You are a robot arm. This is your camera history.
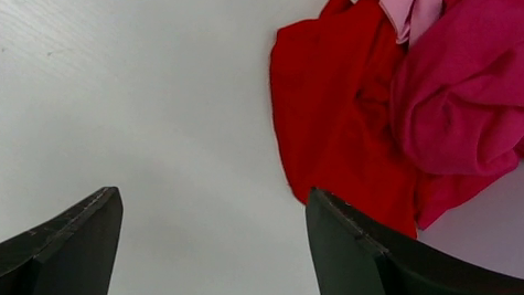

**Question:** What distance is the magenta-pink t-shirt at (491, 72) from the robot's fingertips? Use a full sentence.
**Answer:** From the end effector fingertips to the magenta-pink t-shirt at (491, 72) it is 13.0 in.

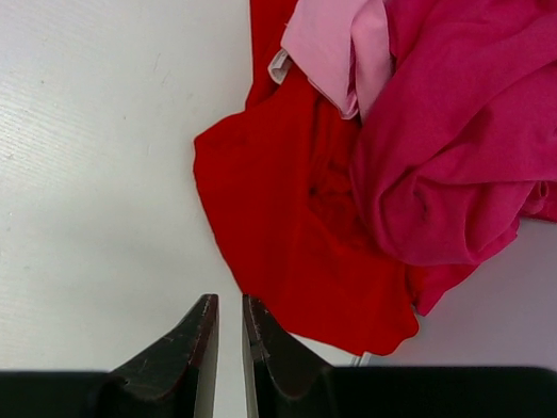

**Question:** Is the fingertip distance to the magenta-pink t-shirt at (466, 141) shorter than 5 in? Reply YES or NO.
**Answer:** NO.

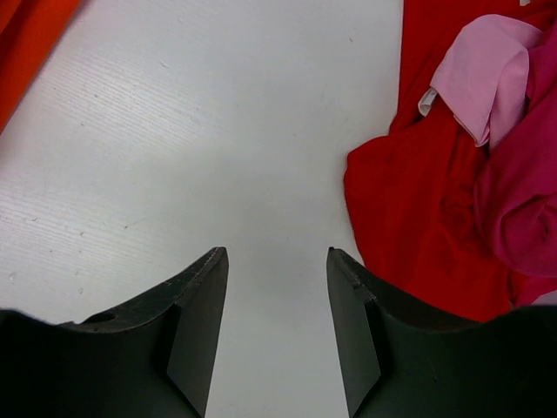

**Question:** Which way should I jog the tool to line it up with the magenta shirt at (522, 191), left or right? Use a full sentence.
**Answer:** In this image, the magenta shirt at (522, 191) sits on the gripper's right.

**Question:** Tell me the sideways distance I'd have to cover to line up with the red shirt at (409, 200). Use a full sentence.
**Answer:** Laterally, the red shirt at (409, 200) lies away from the gripper tips by 4.7 in right.

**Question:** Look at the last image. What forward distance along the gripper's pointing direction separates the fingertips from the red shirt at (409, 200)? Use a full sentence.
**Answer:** Measured along the approach axis, the fingertips are short of the red shirt at (409, 200) by 4.9 in.

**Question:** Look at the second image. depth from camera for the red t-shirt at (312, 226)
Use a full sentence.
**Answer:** The red t-shirt at (312, 226) is at a depth of 13.2 in.

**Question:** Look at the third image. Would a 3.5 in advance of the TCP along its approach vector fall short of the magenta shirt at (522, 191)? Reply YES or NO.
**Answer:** YES.

